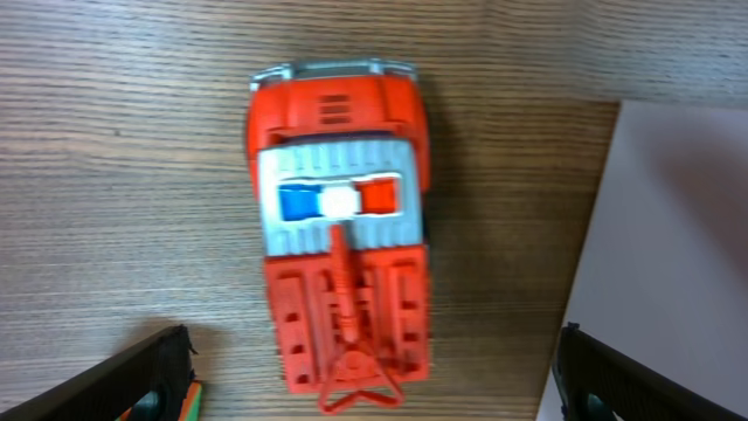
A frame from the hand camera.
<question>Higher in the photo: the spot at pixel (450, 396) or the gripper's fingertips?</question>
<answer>the gripper's fingertips</answer>
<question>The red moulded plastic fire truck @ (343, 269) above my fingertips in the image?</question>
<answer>yes</answer>
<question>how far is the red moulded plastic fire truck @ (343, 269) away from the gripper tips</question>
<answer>2.1 centimeters</answer>
